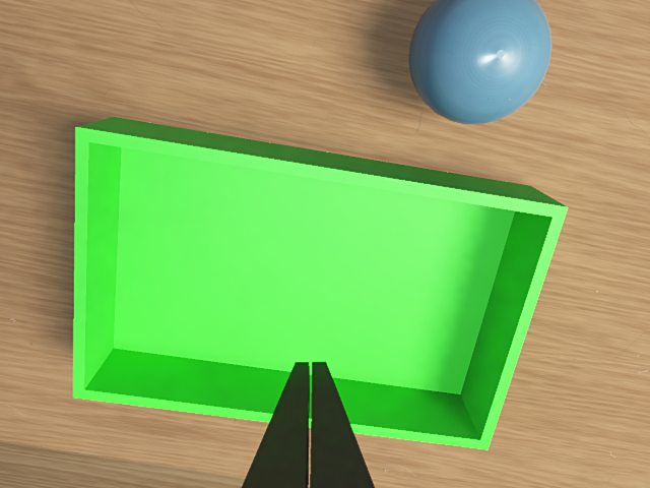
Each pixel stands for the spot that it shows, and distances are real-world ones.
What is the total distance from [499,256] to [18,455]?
64.01 inches

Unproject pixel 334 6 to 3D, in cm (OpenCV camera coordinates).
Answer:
(0.5, -12.6, 27.7)

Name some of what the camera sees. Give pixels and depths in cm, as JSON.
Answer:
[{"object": "ball", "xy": [479, 57], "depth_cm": 22.5}, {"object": "tray", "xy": [300, 280], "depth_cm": 32.6}]

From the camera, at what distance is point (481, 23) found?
0.22 metres

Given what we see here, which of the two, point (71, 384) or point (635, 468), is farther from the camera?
point (635, 468)

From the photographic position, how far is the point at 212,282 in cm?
32.5

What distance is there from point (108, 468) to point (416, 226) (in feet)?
4.97

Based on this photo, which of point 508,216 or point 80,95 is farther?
point 508,216

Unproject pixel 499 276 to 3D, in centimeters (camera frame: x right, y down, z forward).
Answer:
(10.8, 2.0, 32.2)

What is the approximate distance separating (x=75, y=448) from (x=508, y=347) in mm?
303

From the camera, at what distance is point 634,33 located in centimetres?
28.4

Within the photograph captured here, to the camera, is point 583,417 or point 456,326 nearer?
point 456,326

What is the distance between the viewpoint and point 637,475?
386mm

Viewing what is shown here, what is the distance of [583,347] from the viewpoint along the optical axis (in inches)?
13.75

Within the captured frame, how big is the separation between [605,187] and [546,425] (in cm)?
17.3

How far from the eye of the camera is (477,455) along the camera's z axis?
378 millimetres

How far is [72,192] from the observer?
308 mm

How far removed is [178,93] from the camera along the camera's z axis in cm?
29.0
